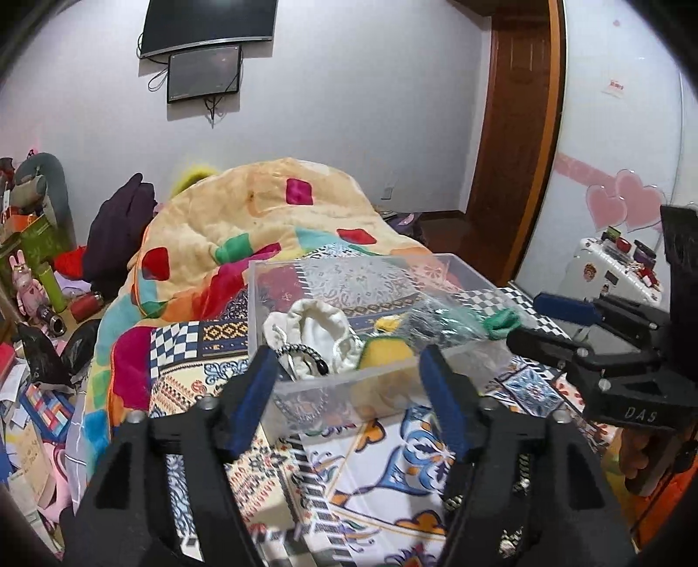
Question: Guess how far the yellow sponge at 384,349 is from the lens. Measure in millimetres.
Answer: It's 184 millimetres away.

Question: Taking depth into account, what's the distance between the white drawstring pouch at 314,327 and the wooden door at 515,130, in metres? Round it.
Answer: Somewhere around 2.19 metres.

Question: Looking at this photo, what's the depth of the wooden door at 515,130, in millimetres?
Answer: The wooden door at 515,130 sits about 1524 millimetres away.

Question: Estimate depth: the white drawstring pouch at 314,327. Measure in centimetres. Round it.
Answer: The white drawstring pouch at 314,327 sits about 23 centimetres away.

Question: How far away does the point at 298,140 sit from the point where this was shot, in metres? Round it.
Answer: Looks like 1.42 metres.

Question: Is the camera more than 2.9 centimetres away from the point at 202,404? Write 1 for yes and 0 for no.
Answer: 1

